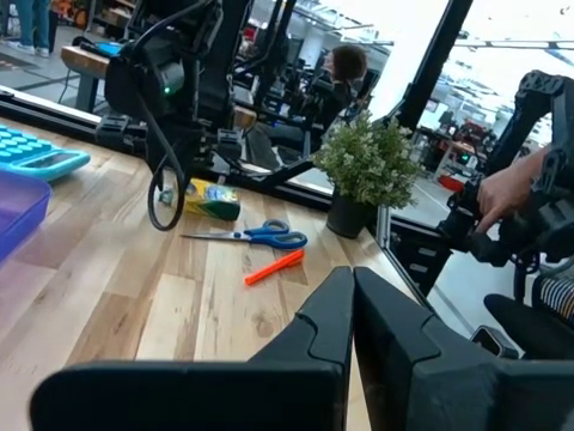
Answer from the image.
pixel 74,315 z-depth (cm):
34.0
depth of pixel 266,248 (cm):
57.6
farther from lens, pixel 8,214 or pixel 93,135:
pixel 93,135
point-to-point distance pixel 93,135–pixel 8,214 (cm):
32.5
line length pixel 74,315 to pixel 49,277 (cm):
5.8
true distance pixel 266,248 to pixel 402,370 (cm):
51.8
